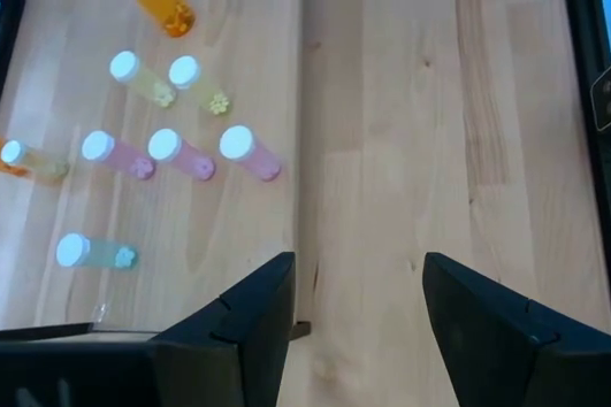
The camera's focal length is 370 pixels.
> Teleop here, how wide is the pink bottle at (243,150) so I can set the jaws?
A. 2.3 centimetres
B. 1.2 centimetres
A
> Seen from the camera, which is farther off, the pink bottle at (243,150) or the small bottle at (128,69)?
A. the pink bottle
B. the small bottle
B
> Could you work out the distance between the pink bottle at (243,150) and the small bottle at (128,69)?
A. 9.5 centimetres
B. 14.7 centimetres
B
